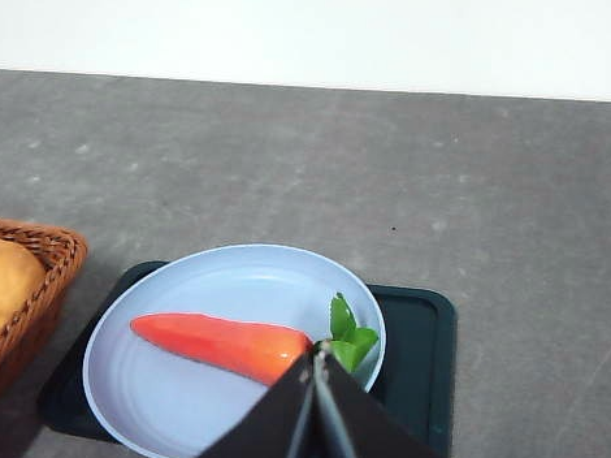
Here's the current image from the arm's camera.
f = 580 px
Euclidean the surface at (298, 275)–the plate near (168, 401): 13.5cm
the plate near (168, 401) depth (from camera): 38.1cm
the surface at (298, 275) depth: 45.4cm
